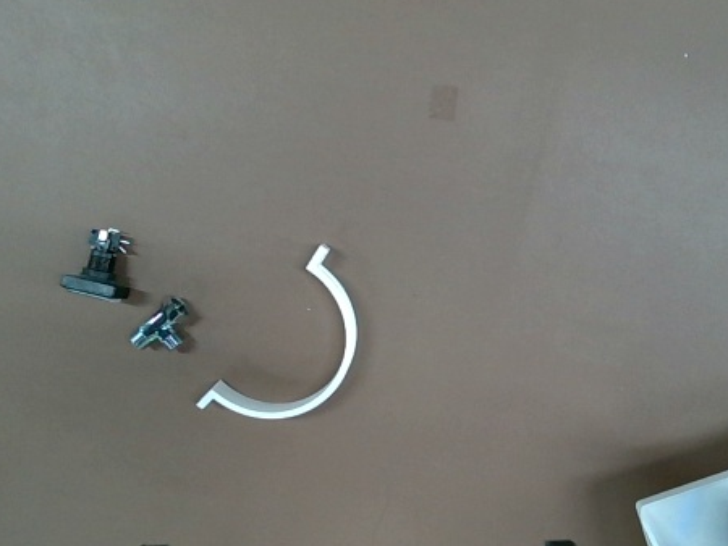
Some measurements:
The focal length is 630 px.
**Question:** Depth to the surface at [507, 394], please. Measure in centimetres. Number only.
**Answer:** 58.7

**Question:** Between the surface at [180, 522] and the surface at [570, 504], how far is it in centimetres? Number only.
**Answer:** 39.3

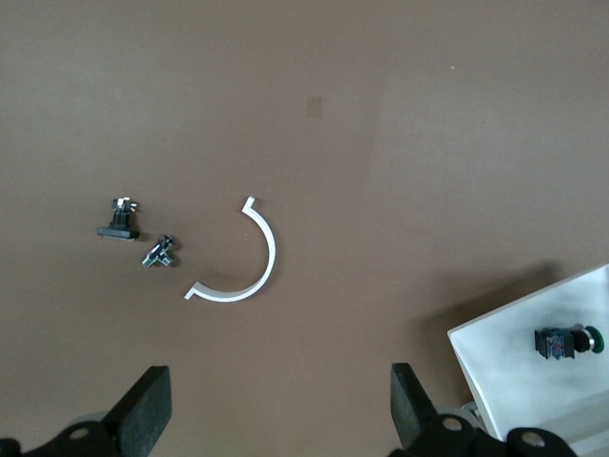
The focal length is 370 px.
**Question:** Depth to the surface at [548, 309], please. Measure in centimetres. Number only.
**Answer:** 53.4

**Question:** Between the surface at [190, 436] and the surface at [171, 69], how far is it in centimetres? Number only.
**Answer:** 61.3

